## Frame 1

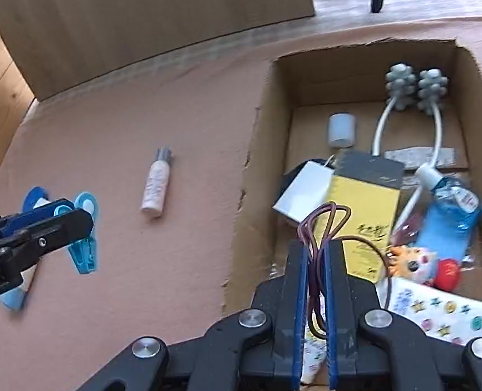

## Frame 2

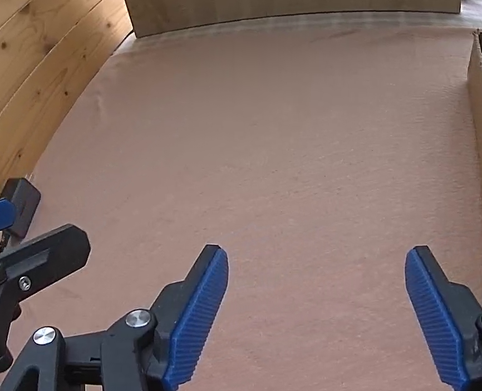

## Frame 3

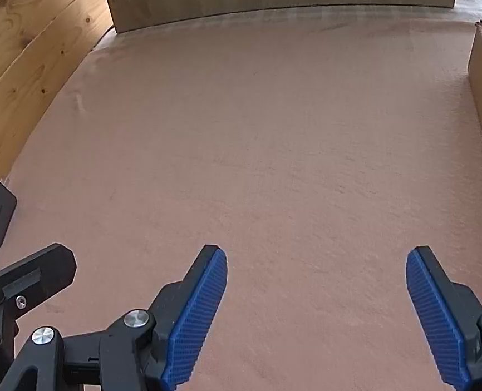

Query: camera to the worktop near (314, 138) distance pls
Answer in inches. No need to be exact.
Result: 11in
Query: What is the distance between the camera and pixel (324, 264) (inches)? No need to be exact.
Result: 9in
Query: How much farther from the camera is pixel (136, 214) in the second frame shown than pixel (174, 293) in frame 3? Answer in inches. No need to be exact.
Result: 9in
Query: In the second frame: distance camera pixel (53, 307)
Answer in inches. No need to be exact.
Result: 12in
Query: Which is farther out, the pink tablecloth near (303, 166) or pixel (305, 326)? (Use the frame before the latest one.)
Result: the pink tablecloth near (303, 166)
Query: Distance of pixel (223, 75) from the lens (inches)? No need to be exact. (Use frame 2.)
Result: 16in
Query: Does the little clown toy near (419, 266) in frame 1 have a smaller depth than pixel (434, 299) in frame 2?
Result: nope
